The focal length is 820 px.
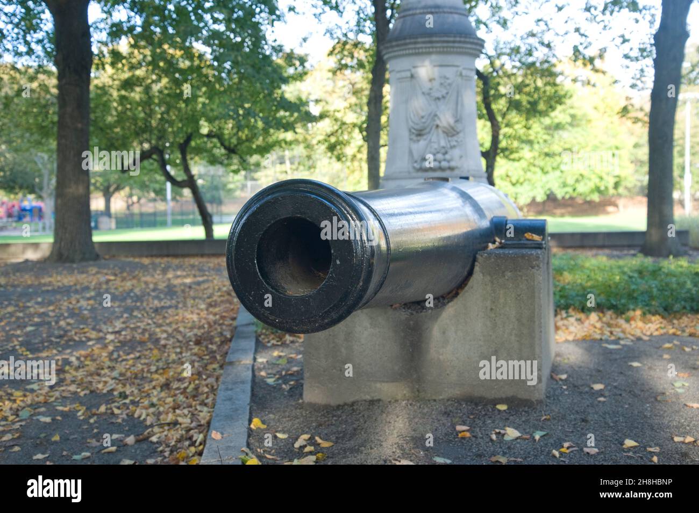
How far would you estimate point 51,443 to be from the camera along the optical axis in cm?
532

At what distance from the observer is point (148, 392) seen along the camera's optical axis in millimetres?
6664

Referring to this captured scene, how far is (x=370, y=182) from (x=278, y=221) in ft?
50.4

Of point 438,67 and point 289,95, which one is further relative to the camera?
point 289,95

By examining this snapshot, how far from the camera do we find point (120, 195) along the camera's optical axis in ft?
220

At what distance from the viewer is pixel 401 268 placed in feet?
13.3

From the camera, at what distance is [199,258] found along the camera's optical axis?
20.9m

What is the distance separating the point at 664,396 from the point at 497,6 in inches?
750

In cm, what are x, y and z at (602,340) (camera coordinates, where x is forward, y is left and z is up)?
(752, -231, -77)

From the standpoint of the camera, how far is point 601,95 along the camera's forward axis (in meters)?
51.4

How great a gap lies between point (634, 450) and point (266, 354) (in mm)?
3777

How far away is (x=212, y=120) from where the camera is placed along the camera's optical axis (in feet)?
76.8

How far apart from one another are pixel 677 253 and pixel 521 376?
13140mm

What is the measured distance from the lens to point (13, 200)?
6231cm

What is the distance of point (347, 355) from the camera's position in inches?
219

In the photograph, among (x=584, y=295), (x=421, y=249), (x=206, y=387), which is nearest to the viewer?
(x=421, y=249)

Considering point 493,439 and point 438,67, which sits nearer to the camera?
point 493,439

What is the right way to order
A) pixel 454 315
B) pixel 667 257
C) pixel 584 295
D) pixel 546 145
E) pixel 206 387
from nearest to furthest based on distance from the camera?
pixel 454 315 → pixel 206 387 → pixel 584 295 → pixel 667 257 → pixel 546 145

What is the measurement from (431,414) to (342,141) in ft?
69.5

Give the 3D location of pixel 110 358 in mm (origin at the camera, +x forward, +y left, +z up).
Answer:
(8008, 2328, -990)

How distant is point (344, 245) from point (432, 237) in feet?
3.59

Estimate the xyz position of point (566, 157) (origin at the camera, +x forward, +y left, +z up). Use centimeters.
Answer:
(3312, -876, 401)
